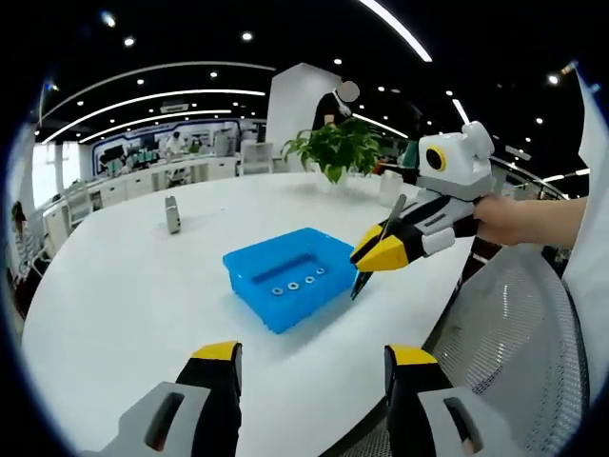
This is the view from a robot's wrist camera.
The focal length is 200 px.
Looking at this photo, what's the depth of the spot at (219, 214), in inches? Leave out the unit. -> 20.1
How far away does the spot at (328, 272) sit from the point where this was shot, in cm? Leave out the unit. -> 31.9
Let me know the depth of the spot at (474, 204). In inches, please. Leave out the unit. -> 5.8
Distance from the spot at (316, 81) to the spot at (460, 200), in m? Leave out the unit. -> 3.312
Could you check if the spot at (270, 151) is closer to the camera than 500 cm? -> Yes
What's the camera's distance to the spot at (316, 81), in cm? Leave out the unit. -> 230.8
